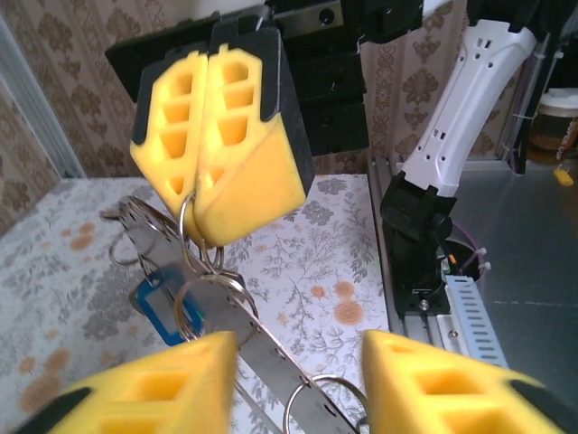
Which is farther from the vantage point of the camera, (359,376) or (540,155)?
(540,155)

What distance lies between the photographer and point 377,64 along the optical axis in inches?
26.08

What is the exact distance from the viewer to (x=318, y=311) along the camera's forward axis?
49.2 cm

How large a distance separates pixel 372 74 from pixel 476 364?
688 mm

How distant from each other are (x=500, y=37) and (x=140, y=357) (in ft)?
1.851

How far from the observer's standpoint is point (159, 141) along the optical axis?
0.362 ft

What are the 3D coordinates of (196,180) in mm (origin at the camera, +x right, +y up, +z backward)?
(-27, 11, -100)

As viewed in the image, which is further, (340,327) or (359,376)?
(340,327)

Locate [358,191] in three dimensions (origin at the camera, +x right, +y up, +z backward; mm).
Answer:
(133, 52, -701)

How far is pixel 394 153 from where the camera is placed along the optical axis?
2.554 ft

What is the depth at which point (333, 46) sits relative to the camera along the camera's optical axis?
145 millimetres

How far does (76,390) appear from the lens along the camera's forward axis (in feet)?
0.208

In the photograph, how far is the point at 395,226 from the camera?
18.53 inches

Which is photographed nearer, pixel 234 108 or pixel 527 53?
pixel 234 108

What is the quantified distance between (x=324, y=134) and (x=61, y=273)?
0.597 m

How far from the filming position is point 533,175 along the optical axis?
69.6 centimetres

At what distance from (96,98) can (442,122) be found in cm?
71.0

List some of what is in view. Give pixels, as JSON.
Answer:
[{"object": "grey strap", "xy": [257, 344]}, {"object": "blue plastic tag", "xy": [158, 306]}]
